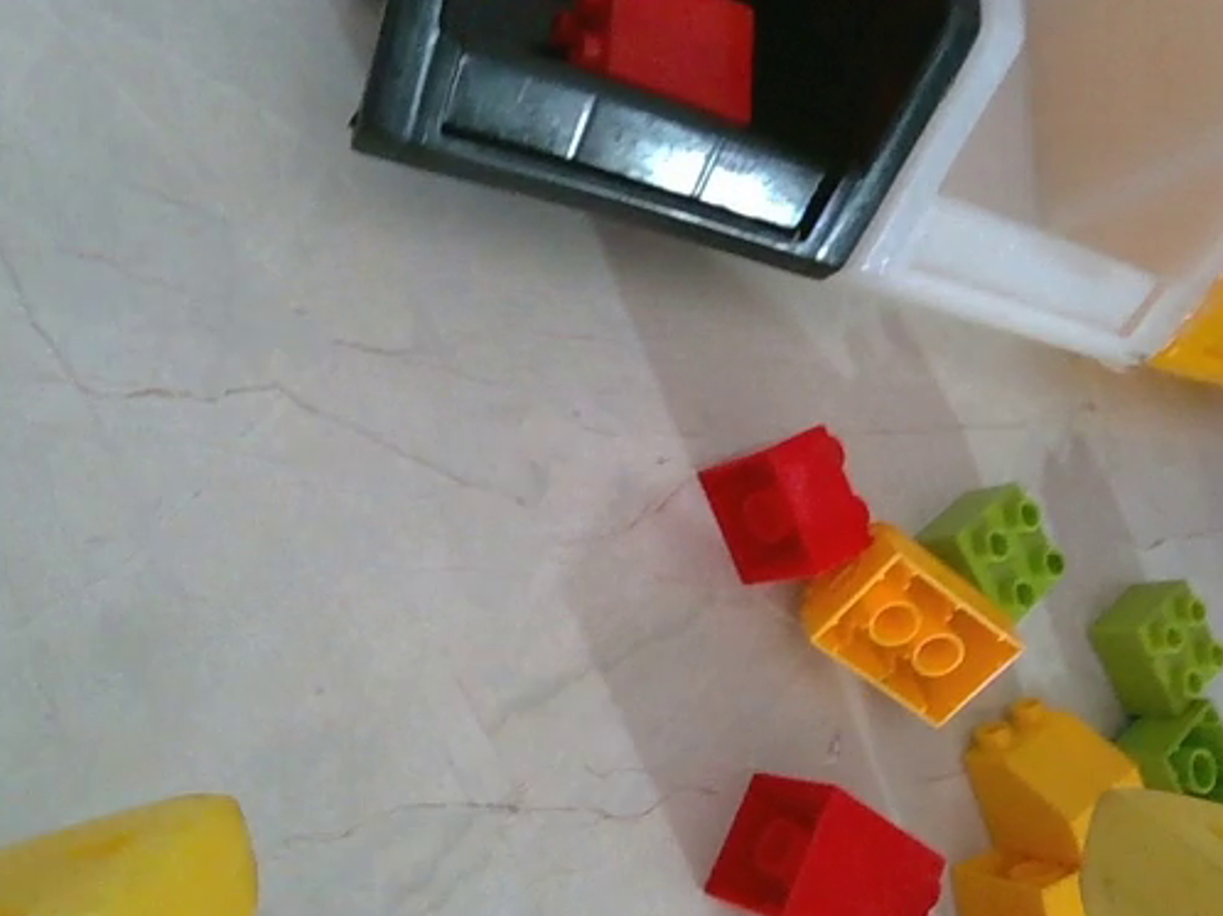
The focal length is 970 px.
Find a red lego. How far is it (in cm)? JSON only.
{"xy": [811, 863], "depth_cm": 20.8}
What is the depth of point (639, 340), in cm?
24.6
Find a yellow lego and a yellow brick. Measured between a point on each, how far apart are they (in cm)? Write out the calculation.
Yellow lego: at (900, 617), depth: about 24.3 cm
Yellow brick: at (1042, 769), depth: about 26.0 cm
Gap in the image plane: about 6.2 cm
Depth gap = 26.0 - 24.3 = 1.7 cm
Straight-line distance = sqrt(gap in the image plane^2 + depth gap^2) = sqrt(6.2^2 + 1.7^2) = 6.4 cm
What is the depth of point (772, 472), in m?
0.223
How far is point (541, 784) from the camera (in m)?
0.214
